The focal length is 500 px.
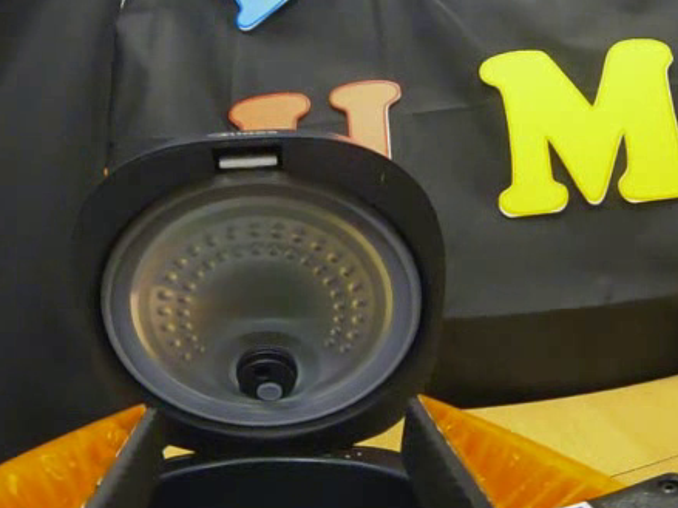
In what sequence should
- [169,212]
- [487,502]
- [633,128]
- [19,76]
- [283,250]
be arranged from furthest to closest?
[19,76] > [633,128] > [283,250] > [169,212] > [487,502]

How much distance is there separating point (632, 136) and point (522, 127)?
6.85 inches

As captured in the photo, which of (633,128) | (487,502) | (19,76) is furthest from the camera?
(19,76)

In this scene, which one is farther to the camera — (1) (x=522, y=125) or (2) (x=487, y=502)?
(1) (x=522, y=125)

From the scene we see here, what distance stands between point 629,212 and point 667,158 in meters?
0.112

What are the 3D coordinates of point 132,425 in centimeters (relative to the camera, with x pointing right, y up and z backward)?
(-6.2, -6.2, -13.4)

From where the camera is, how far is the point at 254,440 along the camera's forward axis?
31.0 cm

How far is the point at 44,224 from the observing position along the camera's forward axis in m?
0.775

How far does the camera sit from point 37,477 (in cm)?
9.2

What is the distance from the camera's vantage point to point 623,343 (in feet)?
2.156

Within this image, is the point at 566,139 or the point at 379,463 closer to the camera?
the point at 379,463

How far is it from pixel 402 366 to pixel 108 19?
40.33 inches

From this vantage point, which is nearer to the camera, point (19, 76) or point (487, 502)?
point (487, 502)

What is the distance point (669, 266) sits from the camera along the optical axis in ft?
2.001

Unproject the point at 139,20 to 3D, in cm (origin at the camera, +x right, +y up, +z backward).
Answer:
(-42.7, 57.1, -88.5)

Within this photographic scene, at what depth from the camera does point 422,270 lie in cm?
26.8

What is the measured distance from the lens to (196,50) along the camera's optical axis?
34.58 inches

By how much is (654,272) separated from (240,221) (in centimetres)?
64.1

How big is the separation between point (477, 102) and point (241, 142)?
585 millimetres

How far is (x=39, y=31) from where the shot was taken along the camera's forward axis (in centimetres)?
72.6

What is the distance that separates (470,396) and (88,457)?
709 mm

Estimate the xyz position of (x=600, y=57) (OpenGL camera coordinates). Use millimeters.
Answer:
(409, 321, -615)

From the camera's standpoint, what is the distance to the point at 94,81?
0.855 m
